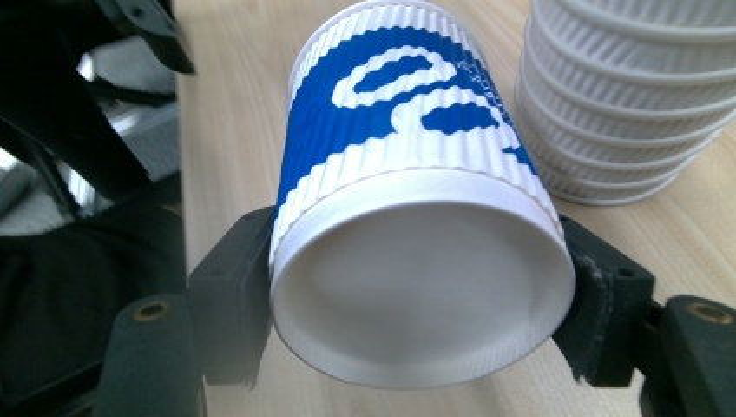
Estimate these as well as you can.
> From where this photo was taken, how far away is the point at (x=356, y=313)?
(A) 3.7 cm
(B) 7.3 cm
(B)
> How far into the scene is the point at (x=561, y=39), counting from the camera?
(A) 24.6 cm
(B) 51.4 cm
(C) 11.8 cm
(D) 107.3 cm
(C)
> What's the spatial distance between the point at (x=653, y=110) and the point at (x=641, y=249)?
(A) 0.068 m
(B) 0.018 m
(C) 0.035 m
(A)
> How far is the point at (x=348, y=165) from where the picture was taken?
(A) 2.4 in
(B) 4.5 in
(A)
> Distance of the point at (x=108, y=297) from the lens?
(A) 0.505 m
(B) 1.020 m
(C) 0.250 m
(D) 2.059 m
(C)
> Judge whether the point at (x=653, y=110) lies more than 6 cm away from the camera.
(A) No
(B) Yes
(B)
